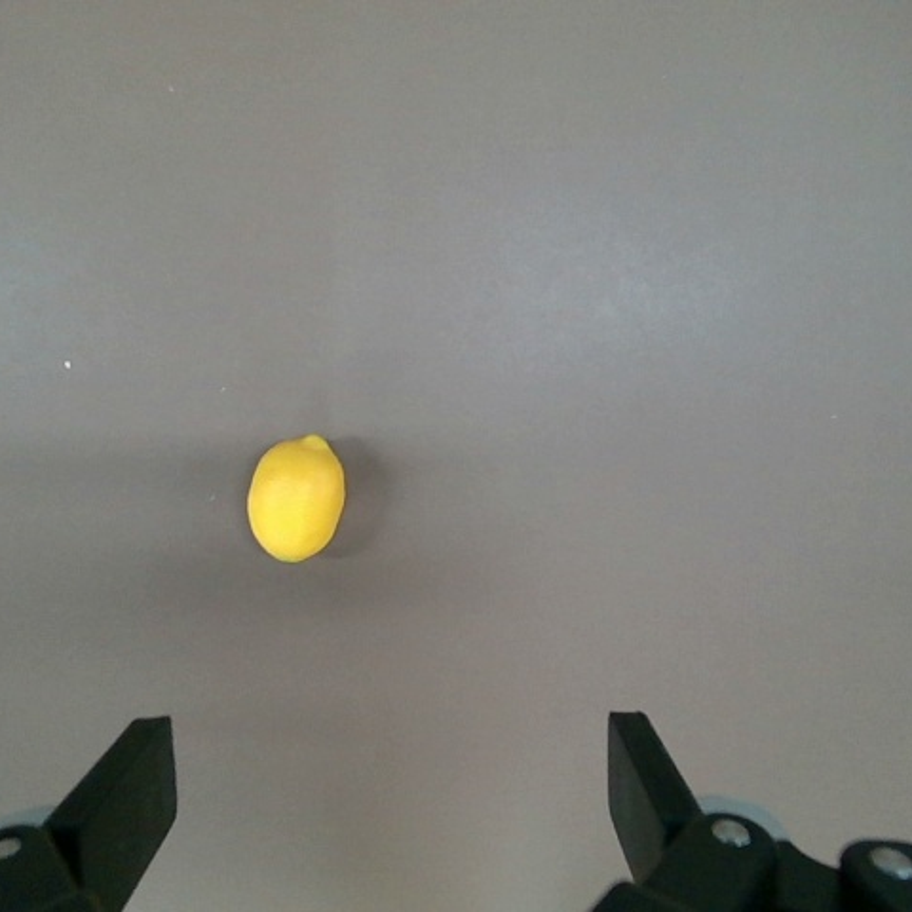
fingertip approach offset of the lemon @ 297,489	0.332 metres.
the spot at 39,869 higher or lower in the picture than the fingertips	Lower.
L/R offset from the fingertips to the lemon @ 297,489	Left 0.081 metres.
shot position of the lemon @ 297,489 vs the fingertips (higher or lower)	Higher.
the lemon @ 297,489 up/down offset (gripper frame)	Up 0.001 metres.
